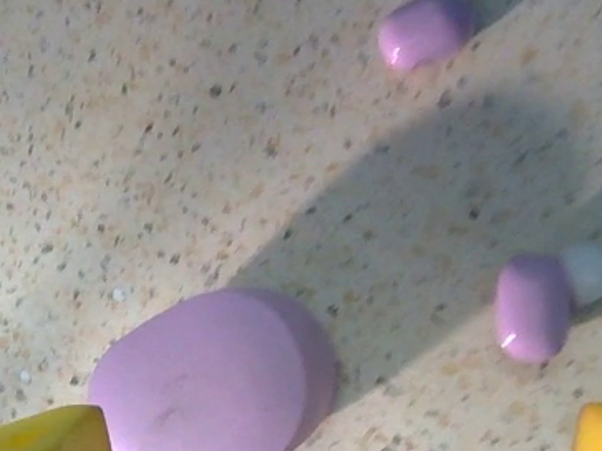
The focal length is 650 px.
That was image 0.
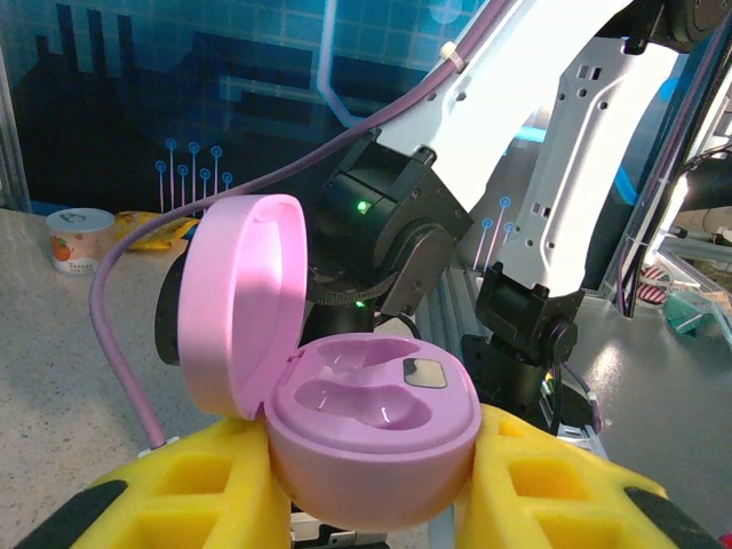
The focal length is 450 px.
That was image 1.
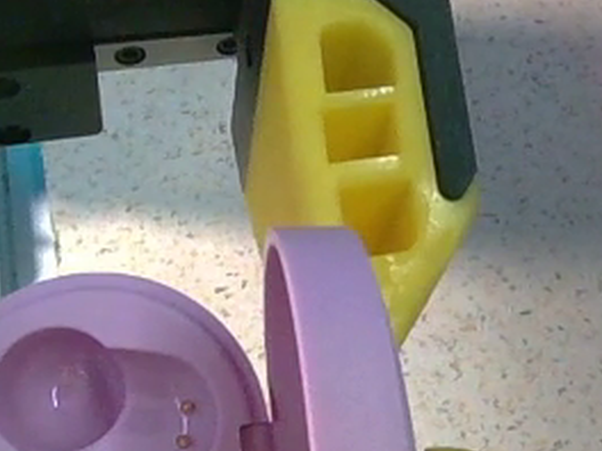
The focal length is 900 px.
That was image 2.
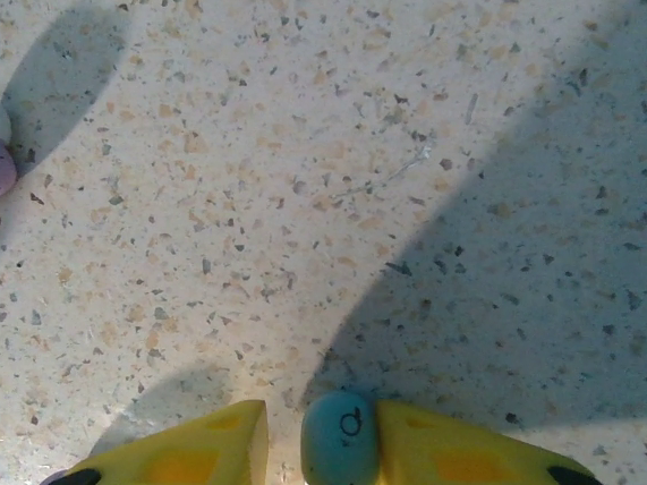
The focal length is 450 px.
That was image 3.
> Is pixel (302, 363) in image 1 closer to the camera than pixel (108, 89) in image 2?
yes
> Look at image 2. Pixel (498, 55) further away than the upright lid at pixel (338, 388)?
yes
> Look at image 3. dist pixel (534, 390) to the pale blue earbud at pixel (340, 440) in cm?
4.0 centimetres
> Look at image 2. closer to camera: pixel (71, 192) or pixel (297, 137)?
pixel (297, 137)
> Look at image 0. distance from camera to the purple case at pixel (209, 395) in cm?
13.9 centimetres
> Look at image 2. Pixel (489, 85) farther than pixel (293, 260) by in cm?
34.3 centimetres
